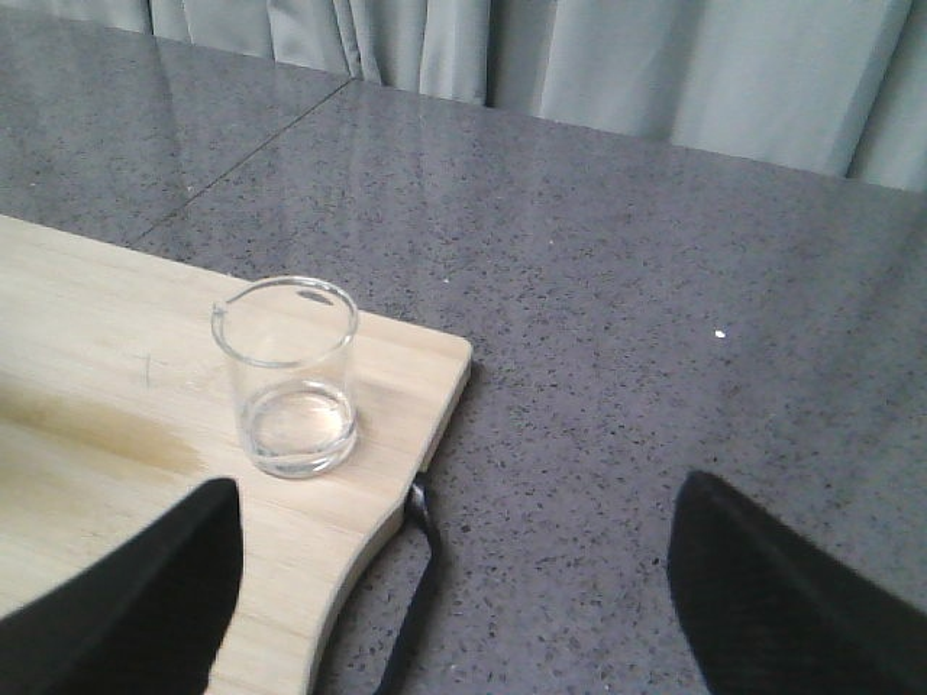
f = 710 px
Is the cutting board seen at [118, 423] inside 160mm of the manipulator's finger tips?
[1] Yes
[2] No
Answer: [2] No
